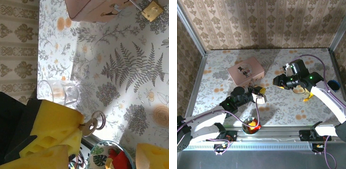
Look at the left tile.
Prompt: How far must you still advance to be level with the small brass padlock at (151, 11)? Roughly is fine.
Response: approx. 10 inches

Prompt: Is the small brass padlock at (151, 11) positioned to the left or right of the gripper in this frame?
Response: right

